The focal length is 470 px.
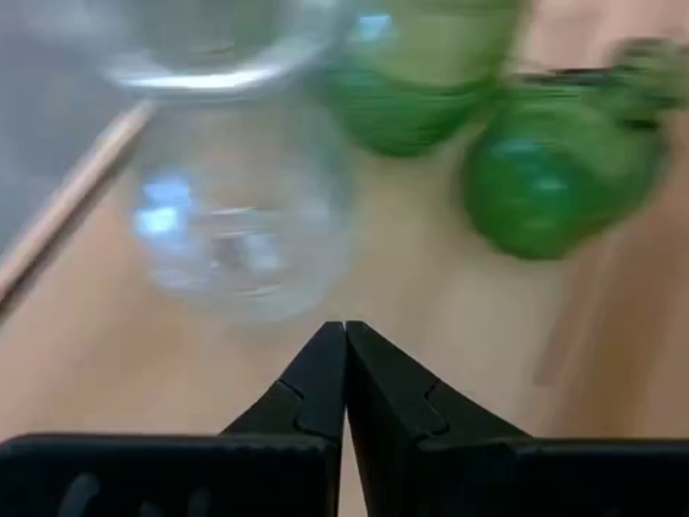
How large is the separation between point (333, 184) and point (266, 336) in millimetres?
71

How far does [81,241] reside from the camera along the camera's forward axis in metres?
0.182

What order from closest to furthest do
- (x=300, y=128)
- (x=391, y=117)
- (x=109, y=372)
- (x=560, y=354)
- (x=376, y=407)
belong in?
(x=376, y=407), (x=109, y=372), (x=391, y=117), (x=300, y=128), (x=560, y=354)

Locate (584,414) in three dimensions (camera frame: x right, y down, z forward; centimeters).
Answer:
(11.4, 7.4, 22.9)

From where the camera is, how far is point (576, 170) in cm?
16.7

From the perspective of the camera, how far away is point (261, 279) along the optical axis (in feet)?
0.608

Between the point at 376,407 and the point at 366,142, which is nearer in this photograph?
the point at 376,407

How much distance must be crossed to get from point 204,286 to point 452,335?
101 millimetres

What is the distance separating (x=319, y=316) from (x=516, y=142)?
9.7 centimetres

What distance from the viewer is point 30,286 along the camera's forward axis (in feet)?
0.570

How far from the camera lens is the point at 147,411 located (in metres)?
0.164

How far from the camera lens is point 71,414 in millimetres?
161

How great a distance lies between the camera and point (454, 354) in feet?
0.609

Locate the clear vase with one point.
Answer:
(234, 216)

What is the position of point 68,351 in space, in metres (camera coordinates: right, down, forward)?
(-0.105, 0.035, 0.168)

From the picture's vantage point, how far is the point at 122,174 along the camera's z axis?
0.193m

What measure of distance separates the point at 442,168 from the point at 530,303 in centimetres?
6.8

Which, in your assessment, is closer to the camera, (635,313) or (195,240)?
(195,240)
